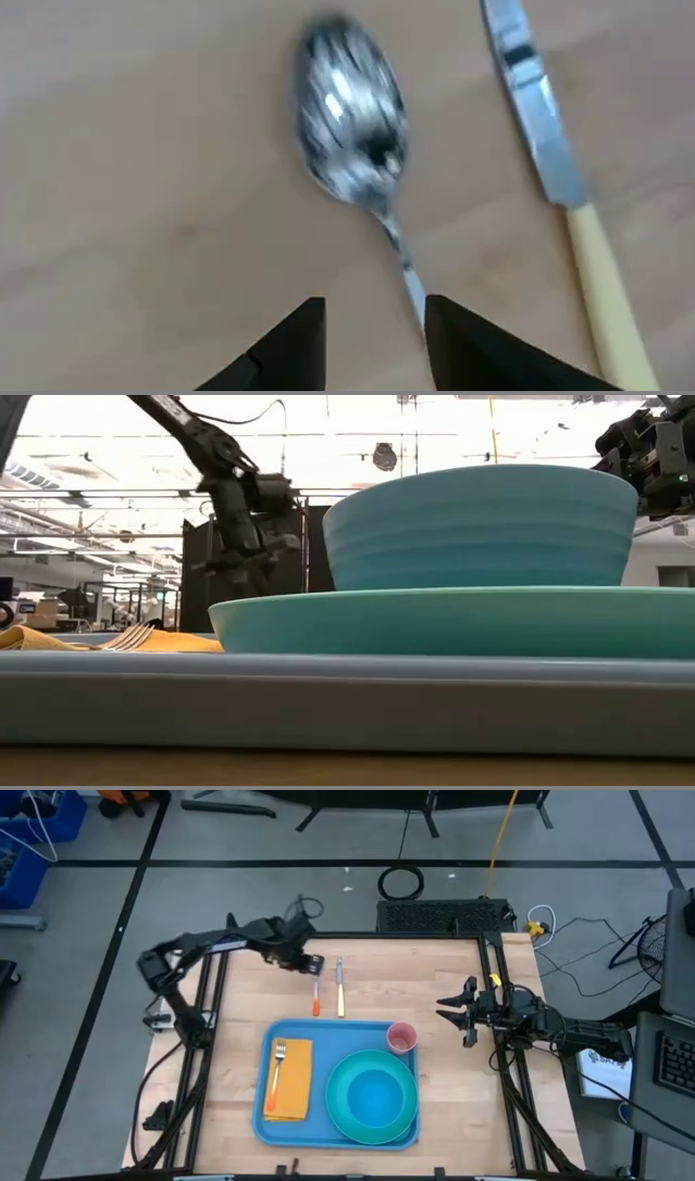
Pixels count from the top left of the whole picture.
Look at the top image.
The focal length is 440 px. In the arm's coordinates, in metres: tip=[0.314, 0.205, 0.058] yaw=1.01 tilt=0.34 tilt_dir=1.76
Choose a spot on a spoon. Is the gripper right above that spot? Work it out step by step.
Spoon: pixel (355, 115)
Going straight down, the gripper lands at: (317, 263)
Error right in the picture ≈ 0.007 m
Error up in the picture ≈ 0.053 m
Picture right, in the arm's axes = (cos(yaw), sin(yaw)) = (cos(1.01), sin(1.01)) = (0.532, 0.847)
Picture up, in the arm's axes = (-sin(yaw), cos(yaw)) = (-0.847, 0.532)
Move = error right × picture right + error up × picture up = 0.007 × (0.532, 0.847) + 0.053 × (-0.847, 0.532) = (-0.041, 0.034) m
Goal = tip + move = (0.314, 0.205) + (-0.041, 0.034) = (0.273, 0.239) m
Length of the move = √((-0.041)² + 0.034²) = 0.053 m
Lined up (within 0.02 m)? 0.053 ≥ 0.02, so no
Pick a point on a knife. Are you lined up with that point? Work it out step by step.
Knife: pixel (544, 136)
Going straight down, the gripper lands at: (317, 263)
Error right in the picture ≈ 0.098 m
Error up in the picture ≈ 0.051 m
Picture right, in the arm's axes = (cos(yaw), sin(yaw)) = (cos(1.01), sin(1.01)) = (0.532, 0.847)
Picture up, in the arm's axes = (-sin(yaw), cos(yaw)) = (-0.847, 0.532)
Move = error right × picture right + error up × picture up = 0.098 × (0.532, 0.847) + 0.051 × (-0.847, 0.532) = (0.009, 0.110) m
Goal = tip + move = (0.314, 0.205) + (0.009, 0.110) = (0.323, 0.315) m
Length of the move = √(0.009² + 0.110²) = 0.110 m
Lined up (within 0.02 m)? 0.110 ≥ 0.02, so no
